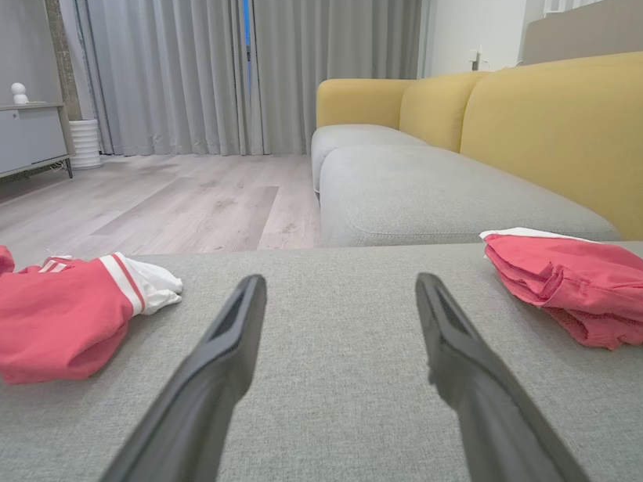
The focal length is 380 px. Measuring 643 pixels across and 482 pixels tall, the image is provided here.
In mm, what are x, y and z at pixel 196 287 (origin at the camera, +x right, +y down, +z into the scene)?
(-126, 47, 391)

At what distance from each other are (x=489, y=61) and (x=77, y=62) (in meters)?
3.354

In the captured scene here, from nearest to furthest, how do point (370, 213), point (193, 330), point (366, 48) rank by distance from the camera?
point (193, 330) < point (370, 213) < point (366, 48)

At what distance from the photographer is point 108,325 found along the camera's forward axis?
274 millimetres

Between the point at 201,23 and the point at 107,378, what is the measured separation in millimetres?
3782

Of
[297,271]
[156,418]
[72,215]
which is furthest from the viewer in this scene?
[72,215]

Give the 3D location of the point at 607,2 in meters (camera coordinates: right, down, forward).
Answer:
(0.929, -0.779, 1.191)

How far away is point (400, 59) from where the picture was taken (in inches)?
138.09

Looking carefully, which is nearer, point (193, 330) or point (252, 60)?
point (193, 330)

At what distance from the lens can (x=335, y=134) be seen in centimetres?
211.3

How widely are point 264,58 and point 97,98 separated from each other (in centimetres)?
154.5

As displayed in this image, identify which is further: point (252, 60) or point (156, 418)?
point (252, 60)

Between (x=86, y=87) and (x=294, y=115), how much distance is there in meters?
1.865

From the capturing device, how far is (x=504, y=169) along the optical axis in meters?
1.265

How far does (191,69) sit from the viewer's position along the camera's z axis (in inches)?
137.51

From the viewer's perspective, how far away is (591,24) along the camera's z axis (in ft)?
4.151

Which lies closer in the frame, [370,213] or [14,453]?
[14,453]

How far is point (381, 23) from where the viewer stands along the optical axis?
11.165ft

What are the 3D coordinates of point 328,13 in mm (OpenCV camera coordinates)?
(64, -1980, 3371)

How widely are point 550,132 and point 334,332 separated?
1.011 metres

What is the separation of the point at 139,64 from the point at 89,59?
0.422 meters

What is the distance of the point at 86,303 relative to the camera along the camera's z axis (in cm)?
28.4

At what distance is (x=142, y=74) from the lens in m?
3.496
